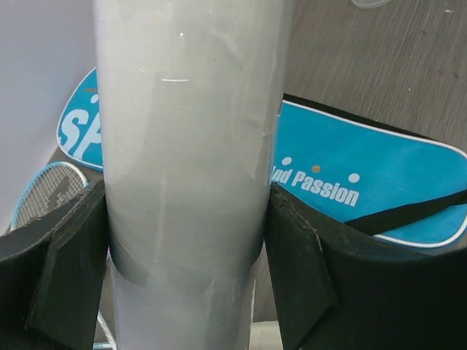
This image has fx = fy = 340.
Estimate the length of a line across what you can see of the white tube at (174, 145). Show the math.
Actual span ≈ 5.5 cm
Edges: (103, 145), (271, 145)
Span in the image = 271 − 103 = 168 px
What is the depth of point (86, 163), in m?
0.596
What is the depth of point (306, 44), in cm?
47.2
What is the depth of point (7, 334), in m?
0.065
